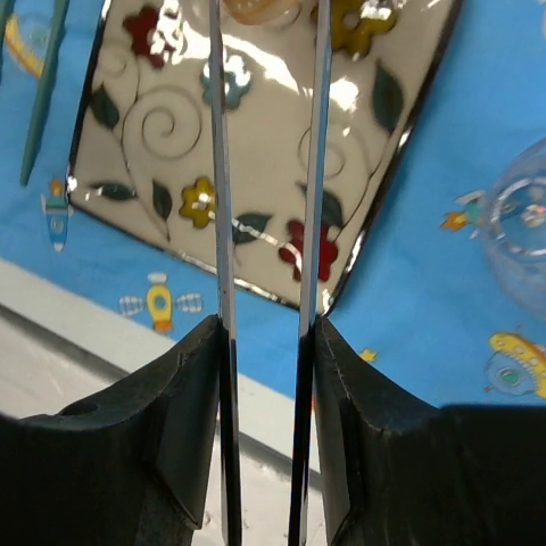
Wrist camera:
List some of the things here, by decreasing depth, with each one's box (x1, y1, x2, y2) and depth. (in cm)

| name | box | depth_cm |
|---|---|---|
| green chopstick | [20, 0, 69, 187] | 32.4 |
| floral rectangular tray | [67, 0, 460, 312] | 30.7 |

